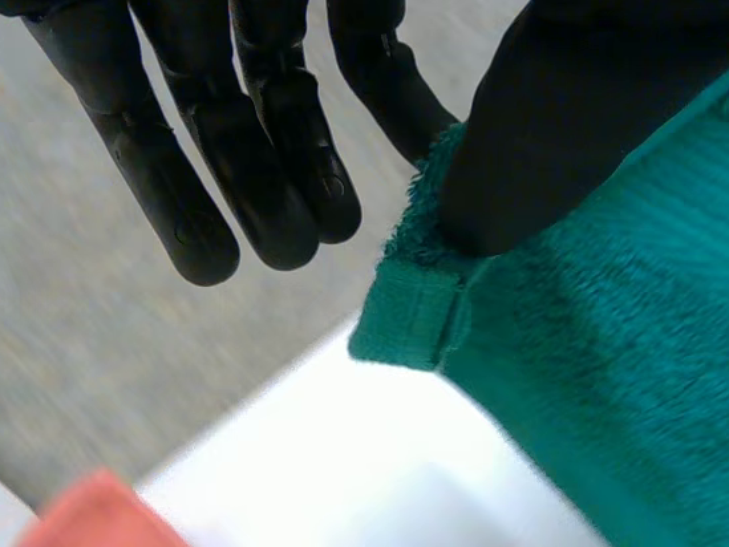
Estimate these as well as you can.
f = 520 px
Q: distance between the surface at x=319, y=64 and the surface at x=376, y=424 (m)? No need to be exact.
0.41

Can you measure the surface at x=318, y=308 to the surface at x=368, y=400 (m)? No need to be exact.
0.19

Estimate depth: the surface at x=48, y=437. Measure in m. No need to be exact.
0.57

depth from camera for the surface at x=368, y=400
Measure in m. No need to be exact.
0.48

